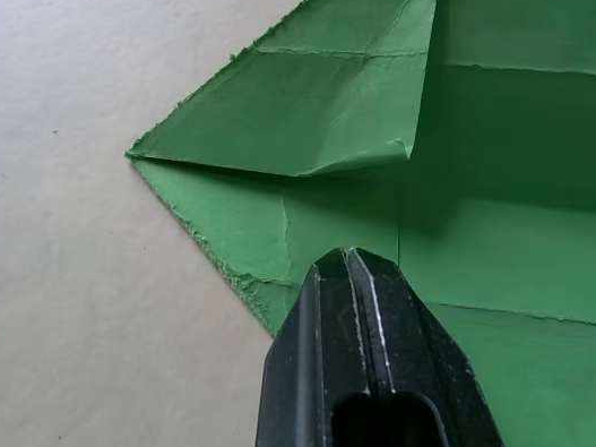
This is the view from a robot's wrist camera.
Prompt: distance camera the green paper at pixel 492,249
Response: 10.9 centimetres

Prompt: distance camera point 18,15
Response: 14.0 centimetres

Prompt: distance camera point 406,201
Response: 11.3 centimetres

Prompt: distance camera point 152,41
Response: 14.0 centimetres

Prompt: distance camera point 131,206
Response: 10.9 centimetres

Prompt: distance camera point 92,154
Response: 11.6 centimetres

